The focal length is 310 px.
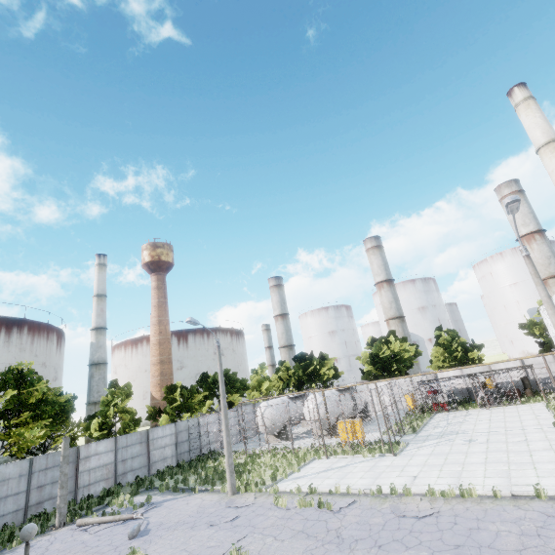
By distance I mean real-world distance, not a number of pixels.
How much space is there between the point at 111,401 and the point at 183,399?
7167 mm

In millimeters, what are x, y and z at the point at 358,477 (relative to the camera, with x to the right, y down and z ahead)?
(4467, 10955, 17208)

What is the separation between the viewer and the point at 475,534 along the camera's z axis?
389 inches

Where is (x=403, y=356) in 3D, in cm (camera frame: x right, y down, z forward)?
(1721, 1079, 4225)

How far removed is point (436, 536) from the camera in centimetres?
1016

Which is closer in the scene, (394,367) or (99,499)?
(99,499)

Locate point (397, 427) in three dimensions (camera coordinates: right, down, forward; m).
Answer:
(9.48, 11.83, 24.54)

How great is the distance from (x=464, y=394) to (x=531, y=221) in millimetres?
57380

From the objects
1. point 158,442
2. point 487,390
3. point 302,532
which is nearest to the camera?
point 302,532

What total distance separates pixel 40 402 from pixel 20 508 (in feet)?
20.6

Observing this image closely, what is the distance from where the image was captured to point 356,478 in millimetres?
17118

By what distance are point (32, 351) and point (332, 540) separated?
3593 inches

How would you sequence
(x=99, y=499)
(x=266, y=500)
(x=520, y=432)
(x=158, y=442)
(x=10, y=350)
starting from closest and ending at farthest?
1. (x=266, y=500)
2. (x=520, y=432)
3. (x=99, y=499)
4. (x=158, y=442)
5. (x=10, y=350)

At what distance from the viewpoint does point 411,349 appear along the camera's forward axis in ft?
142

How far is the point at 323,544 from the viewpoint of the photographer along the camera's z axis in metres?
11.1

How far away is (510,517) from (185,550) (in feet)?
39.2

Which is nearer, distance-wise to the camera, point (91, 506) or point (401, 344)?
point (91, 506)

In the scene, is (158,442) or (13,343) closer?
(158,442)

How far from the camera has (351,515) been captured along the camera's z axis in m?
12.9

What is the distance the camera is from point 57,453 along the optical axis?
2290 cm

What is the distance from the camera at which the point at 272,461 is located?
23.6 m

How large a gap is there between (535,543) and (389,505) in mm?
5124

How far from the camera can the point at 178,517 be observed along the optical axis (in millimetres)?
16497
